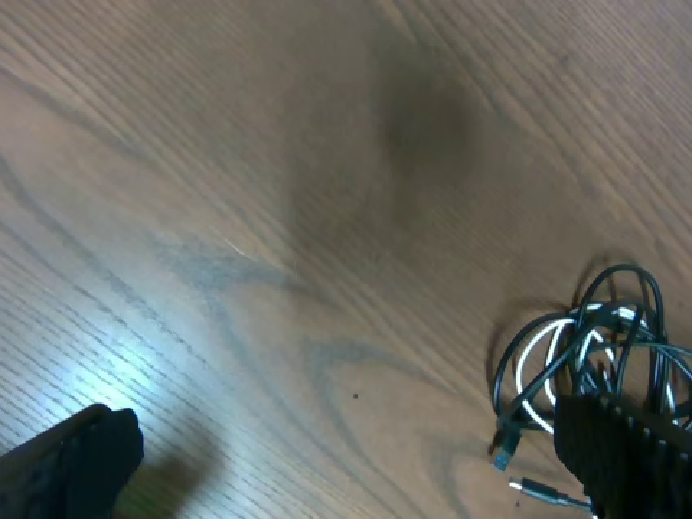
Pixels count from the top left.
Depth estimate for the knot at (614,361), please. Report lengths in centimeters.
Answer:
34.8 cm
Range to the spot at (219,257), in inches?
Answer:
11.7 in
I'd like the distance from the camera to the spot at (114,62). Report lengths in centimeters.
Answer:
28.9 cm
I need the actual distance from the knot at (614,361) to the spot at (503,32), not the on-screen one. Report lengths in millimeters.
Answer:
259 mm
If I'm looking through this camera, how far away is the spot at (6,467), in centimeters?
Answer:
6.9 cm
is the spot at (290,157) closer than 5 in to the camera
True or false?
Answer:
false
